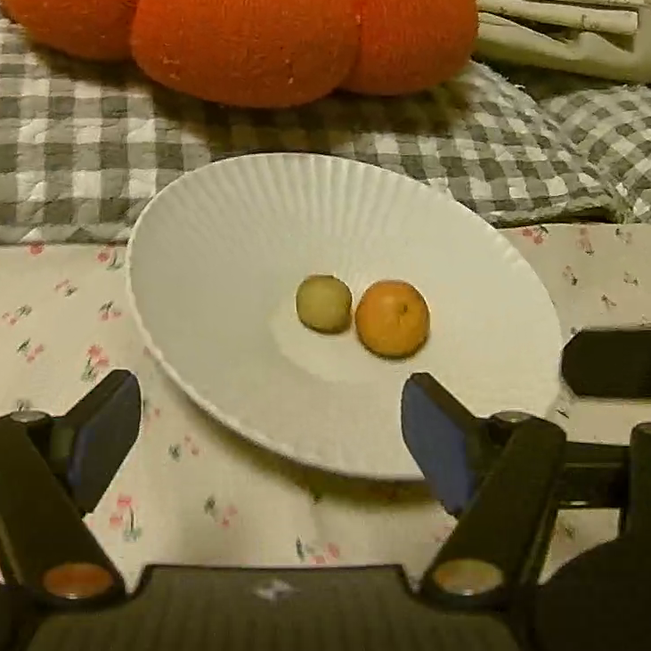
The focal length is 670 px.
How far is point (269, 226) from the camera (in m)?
0.351
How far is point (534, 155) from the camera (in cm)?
44.0
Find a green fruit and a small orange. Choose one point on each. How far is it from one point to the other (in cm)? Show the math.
Green fruit: pixel (322, 299), depth ≈ 31.4 cm
Small orange: pixel (392, 315), depth ≈ 30.8 cm
Offset in the image plane ≈ 3.3 cm
Depth offset = 31.4 − 30.8 = 0.6 cm
Distance = √(offset in the image plane² + depth offset²) = √(3.3² + 0.6²) = 3.4 cm
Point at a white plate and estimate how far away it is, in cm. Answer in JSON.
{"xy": [223, 247], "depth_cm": 32.9}
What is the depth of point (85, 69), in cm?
38.5
